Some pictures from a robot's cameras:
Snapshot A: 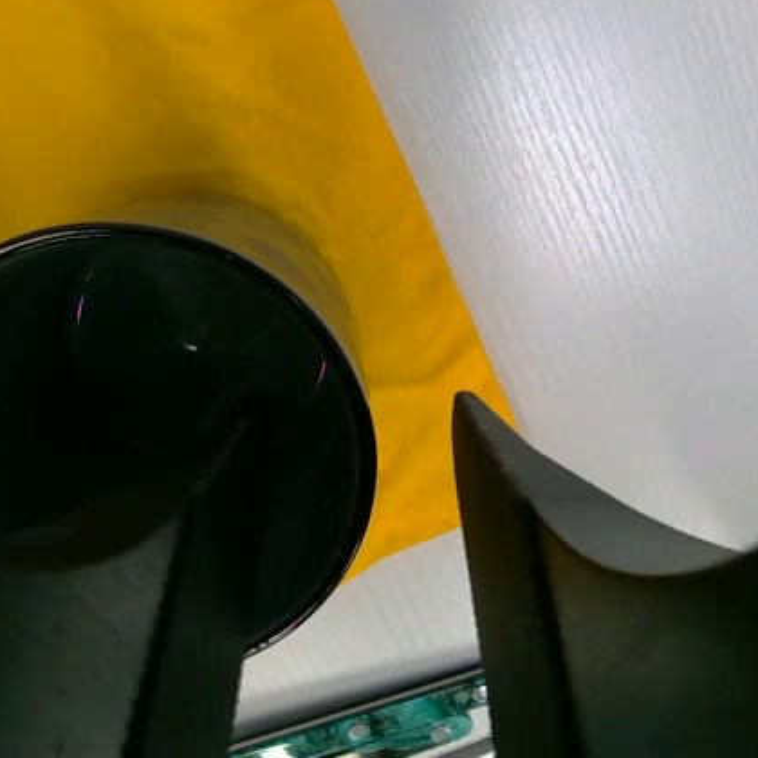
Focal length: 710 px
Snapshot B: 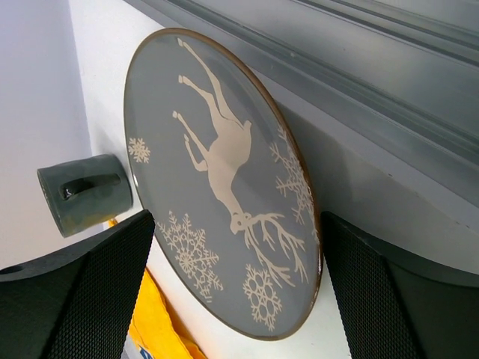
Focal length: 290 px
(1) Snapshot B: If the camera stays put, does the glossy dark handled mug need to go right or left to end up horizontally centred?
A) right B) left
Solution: A
